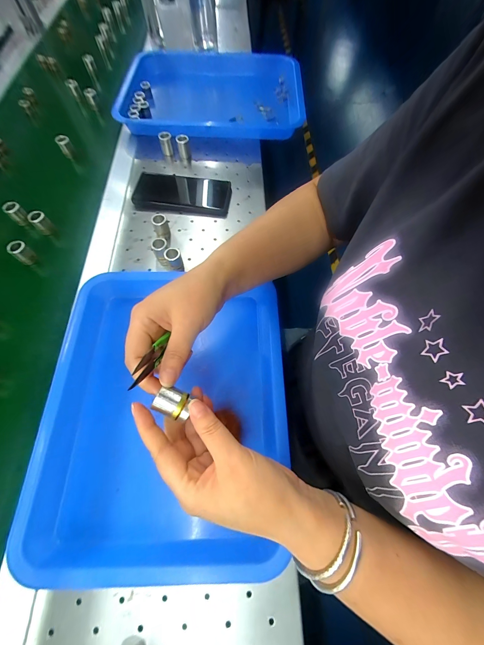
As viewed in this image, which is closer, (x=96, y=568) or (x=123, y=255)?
(x=96, y=568)

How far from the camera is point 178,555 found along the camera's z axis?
23.3 centimetres

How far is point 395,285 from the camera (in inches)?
7.70

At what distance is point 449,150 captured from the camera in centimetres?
17.4

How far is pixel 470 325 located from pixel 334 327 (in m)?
0.10

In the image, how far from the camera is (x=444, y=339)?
16.0cm

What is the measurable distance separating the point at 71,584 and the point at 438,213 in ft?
1.34

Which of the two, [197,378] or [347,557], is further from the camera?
[197,378]

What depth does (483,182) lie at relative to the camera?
0.15m

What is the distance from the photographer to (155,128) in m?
0.53

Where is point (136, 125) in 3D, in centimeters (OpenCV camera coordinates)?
(-21.3, -39.6, 53.2)

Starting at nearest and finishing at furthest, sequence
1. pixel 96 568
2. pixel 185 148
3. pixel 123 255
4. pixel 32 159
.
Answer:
pixel 96 568 → pixel 123 255 → pixel 185 148 → pixel 32 159

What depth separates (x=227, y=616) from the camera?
23.3 centimetres

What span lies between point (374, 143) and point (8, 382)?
1.693 feet

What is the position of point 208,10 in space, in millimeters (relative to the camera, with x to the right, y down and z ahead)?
(-83, -750, 642)

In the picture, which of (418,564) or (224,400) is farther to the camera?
(224,400)

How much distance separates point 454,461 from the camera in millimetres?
154

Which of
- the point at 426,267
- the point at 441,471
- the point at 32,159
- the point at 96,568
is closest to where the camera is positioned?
the point at 441,471

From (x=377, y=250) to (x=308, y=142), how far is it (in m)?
1.93

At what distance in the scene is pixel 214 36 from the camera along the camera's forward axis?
0.72m

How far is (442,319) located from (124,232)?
1.437ft

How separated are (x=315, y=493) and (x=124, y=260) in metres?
0.39

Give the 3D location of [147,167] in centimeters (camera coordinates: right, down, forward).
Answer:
(-17.8, -29.0, 49.3)
